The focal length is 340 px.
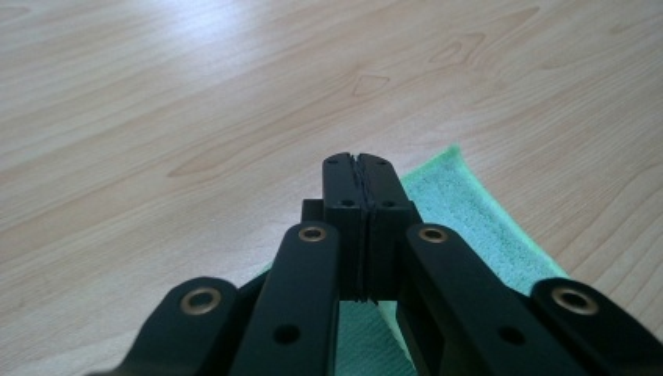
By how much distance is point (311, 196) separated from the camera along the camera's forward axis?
192 mm

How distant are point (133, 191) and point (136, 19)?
13.7cm

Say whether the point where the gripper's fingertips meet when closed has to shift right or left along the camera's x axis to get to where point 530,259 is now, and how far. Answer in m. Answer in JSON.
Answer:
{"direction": "right", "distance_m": 0.101}

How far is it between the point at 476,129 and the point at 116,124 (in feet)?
0.74

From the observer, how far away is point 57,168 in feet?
0.60

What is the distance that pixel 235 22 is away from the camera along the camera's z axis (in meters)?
0.25

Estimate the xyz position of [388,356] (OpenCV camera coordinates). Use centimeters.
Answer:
(2.7, 7.9, 15.9)

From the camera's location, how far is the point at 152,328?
5.5cm

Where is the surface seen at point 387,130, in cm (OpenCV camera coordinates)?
(3.6, -3.7, 21.8)

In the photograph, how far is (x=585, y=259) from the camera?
0.19m

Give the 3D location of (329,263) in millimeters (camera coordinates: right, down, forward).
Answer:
(0, 15, 68)

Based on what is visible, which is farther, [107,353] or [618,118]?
[618,118]

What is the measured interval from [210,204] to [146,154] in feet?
0.16

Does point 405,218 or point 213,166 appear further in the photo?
point 213,166

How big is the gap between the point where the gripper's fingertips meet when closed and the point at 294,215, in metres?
0.08

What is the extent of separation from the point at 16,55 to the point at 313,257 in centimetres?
26.2

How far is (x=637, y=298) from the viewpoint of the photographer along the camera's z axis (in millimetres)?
185

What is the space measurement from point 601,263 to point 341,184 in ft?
0.60

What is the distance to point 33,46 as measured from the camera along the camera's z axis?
0.719 feet

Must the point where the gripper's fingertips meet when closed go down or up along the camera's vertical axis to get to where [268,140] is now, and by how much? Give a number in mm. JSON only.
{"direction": "up", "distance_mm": 31}

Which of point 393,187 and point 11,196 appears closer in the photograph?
point 393,187

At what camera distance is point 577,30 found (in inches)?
11.22

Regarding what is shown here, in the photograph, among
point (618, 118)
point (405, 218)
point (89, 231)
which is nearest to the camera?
point (405, 218)

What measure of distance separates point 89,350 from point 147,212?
66 mm

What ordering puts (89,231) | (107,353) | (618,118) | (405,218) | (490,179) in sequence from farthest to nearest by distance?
(618,118) → (490,179) → (89,231) → (107,353) → (405,218)

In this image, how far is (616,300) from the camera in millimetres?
184

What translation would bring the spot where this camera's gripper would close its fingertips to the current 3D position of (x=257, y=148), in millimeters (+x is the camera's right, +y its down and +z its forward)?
(-54, -26, 90)
